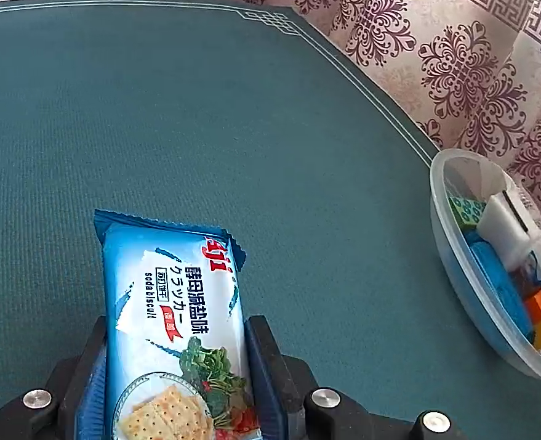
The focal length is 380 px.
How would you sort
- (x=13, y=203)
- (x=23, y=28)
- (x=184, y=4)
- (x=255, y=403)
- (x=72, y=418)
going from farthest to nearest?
1. (x=184, y=4)
2. (x=23, y=28)
3. (x=13, y=203)
4. (x=255, y=403)
5. (x=72, y=418)

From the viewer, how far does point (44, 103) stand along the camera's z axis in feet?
0.712

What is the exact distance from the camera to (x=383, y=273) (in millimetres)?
228

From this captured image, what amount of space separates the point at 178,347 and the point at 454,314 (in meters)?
0.201

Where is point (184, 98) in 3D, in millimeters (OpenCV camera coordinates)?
(-62, -92, 272)

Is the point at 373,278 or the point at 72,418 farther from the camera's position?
the point at 373,278

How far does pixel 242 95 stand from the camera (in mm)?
303

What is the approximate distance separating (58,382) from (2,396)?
6.6cm

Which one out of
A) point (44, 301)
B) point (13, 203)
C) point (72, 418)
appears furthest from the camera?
point (13, 203)

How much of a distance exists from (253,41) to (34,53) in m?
0.232

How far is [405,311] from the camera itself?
0.707 feet

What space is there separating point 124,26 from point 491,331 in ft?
1.325

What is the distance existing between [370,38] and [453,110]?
5.85 inches

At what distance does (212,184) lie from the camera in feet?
0.728

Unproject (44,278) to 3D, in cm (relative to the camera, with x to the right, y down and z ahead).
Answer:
(-10.0, 2.6, 14.6)

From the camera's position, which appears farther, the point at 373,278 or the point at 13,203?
the point at 373,278

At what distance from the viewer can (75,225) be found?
169mm

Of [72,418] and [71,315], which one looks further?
[71,315]

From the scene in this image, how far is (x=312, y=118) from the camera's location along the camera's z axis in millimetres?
317

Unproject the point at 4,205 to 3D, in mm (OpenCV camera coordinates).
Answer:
(-134, -8, 159)

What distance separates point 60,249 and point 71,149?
0.073 m

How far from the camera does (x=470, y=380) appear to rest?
20.0 centimetres

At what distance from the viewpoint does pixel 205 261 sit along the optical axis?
12.4 cm
